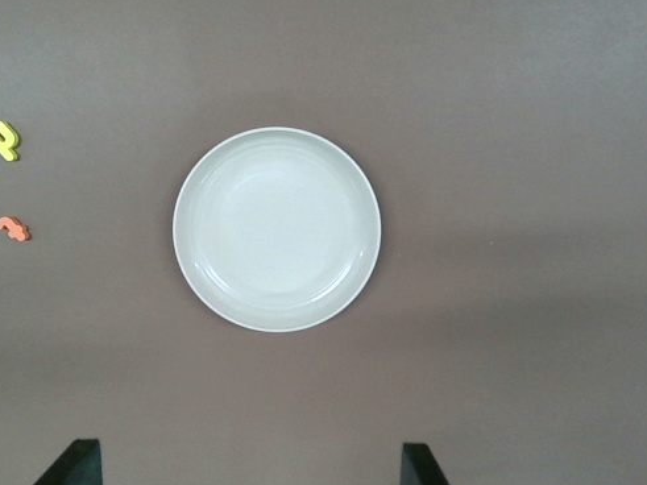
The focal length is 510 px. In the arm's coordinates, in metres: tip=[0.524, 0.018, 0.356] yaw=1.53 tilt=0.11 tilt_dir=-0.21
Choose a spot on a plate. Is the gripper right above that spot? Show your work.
Plate: at (276, 229)
Spot straight below the gripper: (281, 249)
Error right in the image ≈ -0.005 m
Error up in the image ≈ 0.020 m
Image right, in the arm's axes = (cos(yaw), sin(yaw)) = (cos(1.53), sin(1.53)) = (0.041, 0.999)
Image up, in the arm's axes = (-sin(yaw), cos(yaw)) = (-0.999, 0.041)
Move = error right × image right + error up × image up = -0.005 × (0.041, 0.999) + 0.020 × (-0.999, 0.041) = (-0.020, -0.004) m
Goal = tip + move = (0.524, 0.018) + (-0.020, -0.004) = (0.504, 0.014) m
Distance to move = √((-0.020)² + (-0.004)²) = 0.02040 m
Lined up (within 0.02 m)? 0.02040 ≥ 0.02, so no
